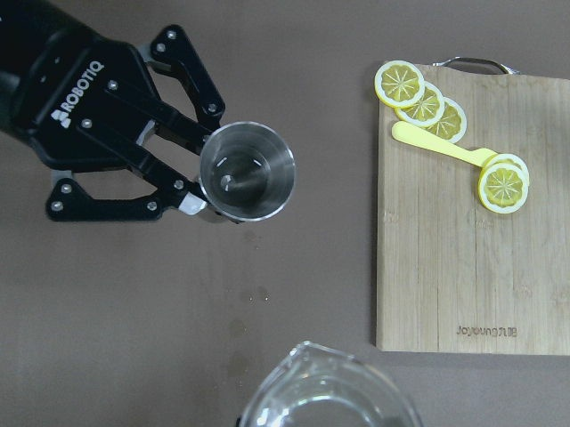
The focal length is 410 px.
the surface at <442, 237> range from camera:
18.0 inches
closer to camera (the surface at <79, 99> vs the surface at <34, 321>):
the surface at <79, 99>
the surface at <528, 122> to the surface at <442, 237> dist:
7.1 inches
the surface at <528, 122> camera depth:
19.2 inches
point-to-point distance the surface at <34, 321>–the surface at <375, 310>:
13.9 inches
